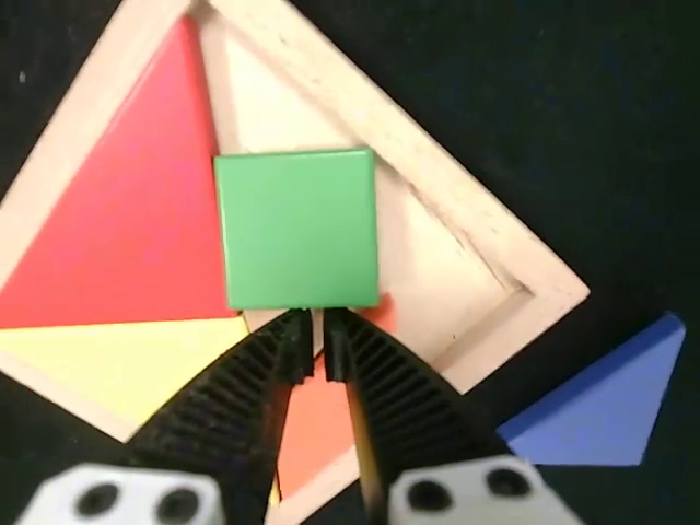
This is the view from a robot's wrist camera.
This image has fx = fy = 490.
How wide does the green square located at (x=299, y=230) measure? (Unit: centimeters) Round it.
4 centimeters.

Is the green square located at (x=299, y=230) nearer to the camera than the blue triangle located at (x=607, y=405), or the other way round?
The green square.

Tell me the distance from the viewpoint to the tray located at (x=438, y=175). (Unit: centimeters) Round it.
11 centimeters.

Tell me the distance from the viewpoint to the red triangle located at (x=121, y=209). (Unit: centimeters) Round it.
11 centimeters.

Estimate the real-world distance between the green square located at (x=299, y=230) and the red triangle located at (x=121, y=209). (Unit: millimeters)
41 millimeters.

